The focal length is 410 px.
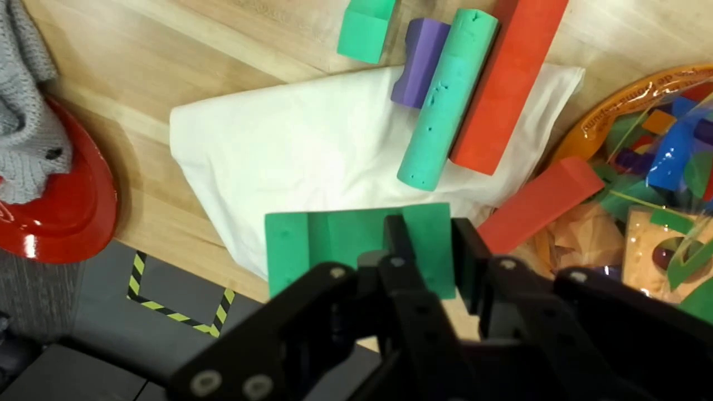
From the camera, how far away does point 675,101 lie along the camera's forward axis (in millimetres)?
337

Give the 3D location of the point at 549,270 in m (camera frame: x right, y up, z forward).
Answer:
(0.218, -0.079, 0.462)

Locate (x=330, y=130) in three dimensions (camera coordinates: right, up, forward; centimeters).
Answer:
(-2.7, 7.3, 42.0)

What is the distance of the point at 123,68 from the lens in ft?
1.46

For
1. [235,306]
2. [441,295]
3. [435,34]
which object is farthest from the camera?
[235,306]

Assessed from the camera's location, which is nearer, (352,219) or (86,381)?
(352,219)

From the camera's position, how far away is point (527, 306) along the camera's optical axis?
0.10m

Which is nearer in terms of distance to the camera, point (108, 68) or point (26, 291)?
point (108, 68)

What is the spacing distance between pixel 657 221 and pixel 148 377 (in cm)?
253.3

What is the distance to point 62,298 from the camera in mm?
2050

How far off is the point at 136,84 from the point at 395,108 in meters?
0.29

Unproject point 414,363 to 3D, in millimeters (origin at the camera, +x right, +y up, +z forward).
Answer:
(11, -31, 77)

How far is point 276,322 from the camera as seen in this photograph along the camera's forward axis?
0.315ft

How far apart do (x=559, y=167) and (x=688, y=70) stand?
0.16m

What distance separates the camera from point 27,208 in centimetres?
54.2

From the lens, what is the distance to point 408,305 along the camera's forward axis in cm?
9.7

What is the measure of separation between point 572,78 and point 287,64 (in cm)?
27.1

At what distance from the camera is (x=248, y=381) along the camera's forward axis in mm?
81

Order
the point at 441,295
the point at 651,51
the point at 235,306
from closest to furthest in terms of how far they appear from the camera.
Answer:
the point at 441,295, the point at 651,51, the point at 235,306

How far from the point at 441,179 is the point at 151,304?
78.59 inches

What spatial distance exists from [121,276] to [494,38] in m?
2.09

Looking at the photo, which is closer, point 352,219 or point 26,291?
point 352,219

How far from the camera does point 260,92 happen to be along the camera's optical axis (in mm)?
417
